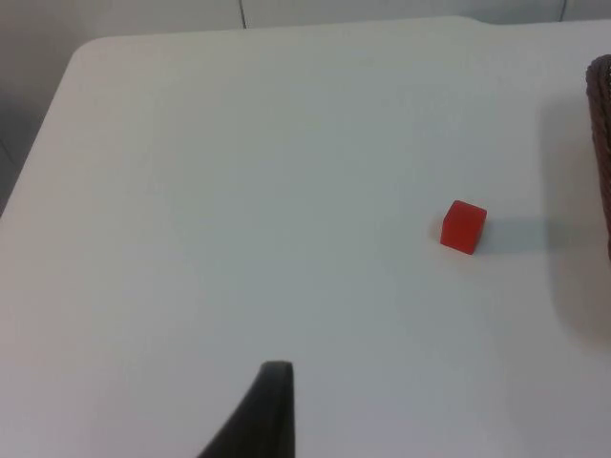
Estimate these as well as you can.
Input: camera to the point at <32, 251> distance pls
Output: approximately 52.1 centimeters
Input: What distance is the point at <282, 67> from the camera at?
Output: approximately 68.3 centimeters
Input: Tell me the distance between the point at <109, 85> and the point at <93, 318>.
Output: approximately 32.4 centimeters
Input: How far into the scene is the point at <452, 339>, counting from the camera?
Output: approximately 43.9 centimeters
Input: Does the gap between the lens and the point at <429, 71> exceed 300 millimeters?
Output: yes
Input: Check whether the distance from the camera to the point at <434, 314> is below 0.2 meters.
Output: no
